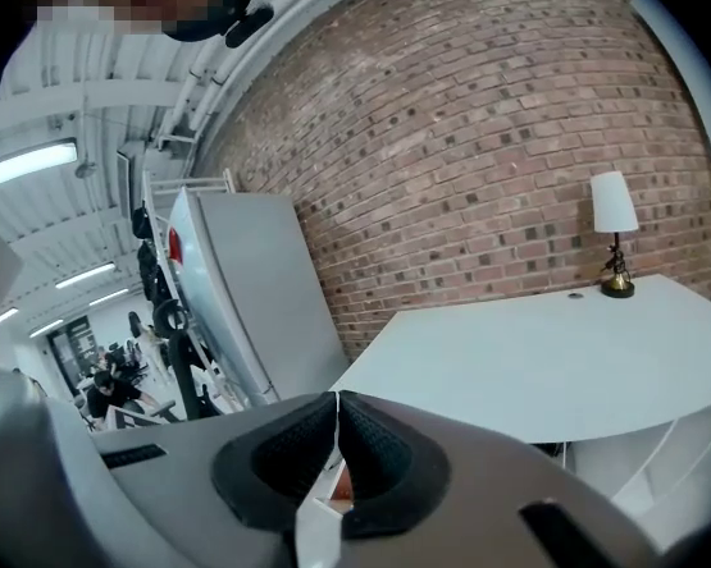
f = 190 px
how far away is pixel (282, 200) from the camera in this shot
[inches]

It's 36.1 in away.

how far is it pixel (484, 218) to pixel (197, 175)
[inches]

Around 97.2 in, point to point.

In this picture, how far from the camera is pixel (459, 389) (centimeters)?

Pixel (459, 389) sits about 36.6 cm away.

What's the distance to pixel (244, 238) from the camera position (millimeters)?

Its depth is about 705 mm.

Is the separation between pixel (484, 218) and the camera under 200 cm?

Yes.

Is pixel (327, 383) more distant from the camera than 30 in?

Yes.

